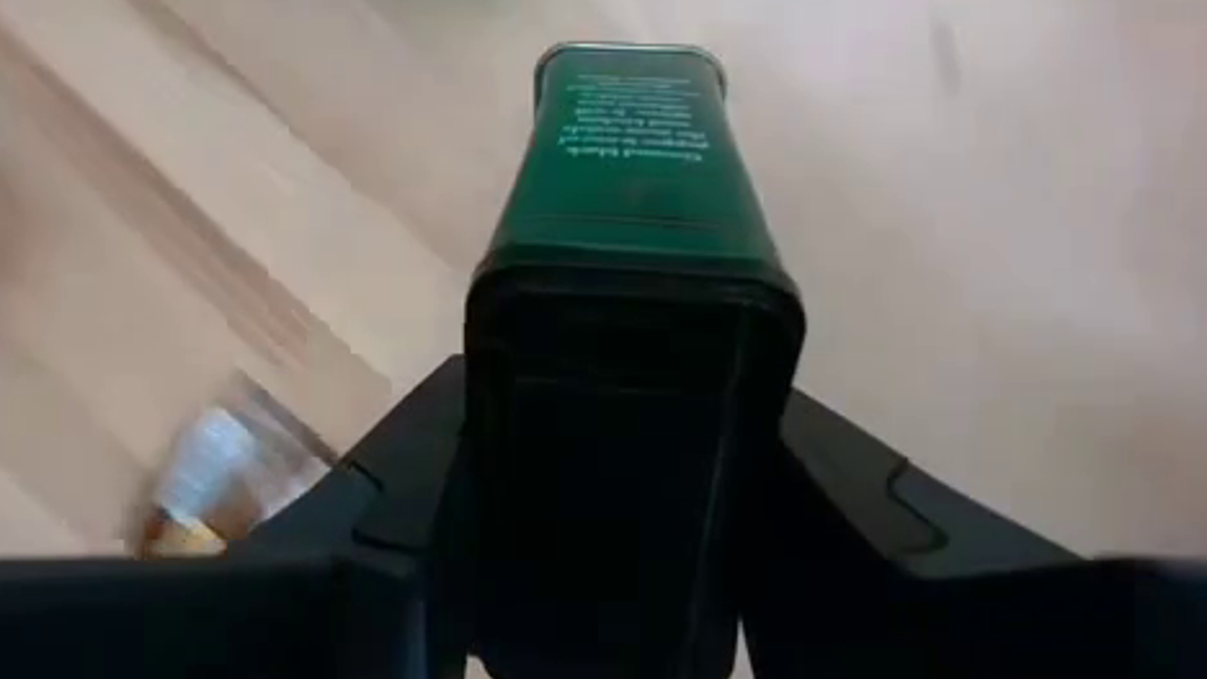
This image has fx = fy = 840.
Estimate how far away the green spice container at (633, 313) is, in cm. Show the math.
Real span ≈ 3.0 cm
Opposite edges: (468, 371), (793, 371)
Span in the image = 793 - 468 = 325 px
Distance = focal length * real span / span in the image = 840 * 3.0 / 325 = 7.8 cm
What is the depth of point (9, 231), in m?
0.315
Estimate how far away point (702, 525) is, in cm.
8.2
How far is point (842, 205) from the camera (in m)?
0.257
